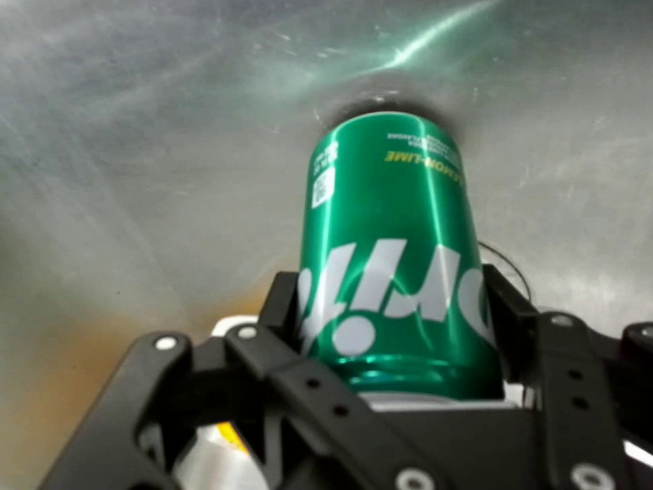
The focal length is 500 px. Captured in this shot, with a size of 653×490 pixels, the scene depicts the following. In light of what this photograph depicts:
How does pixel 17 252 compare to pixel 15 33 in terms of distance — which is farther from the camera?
pixel 17 252

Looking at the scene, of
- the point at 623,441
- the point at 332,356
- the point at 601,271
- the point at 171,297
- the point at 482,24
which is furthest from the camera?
the point at 171,297

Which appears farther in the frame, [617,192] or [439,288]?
[617,192]

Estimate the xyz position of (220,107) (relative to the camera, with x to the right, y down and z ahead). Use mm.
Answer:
(-39, -51, 181)

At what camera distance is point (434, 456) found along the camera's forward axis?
85 mm

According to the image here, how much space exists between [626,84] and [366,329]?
0.110 metres

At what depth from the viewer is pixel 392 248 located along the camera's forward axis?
124 mm

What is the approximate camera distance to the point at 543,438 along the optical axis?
8.3 cm

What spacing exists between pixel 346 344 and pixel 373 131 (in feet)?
0.236

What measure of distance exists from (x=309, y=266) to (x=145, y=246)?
0.136 meters

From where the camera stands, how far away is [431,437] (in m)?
0.090

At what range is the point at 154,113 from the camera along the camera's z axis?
0.612 feet

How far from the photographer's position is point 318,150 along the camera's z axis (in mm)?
173

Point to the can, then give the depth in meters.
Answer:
(388, 203), 0.134 meters

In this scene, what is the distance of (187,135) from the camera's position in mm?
192

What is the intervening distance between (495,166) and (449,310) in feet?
0.272

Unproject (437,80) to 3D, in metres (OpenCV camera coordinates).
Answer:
(0.035, -0.052, 0.161)

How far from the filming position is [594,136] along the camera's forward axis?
166mm
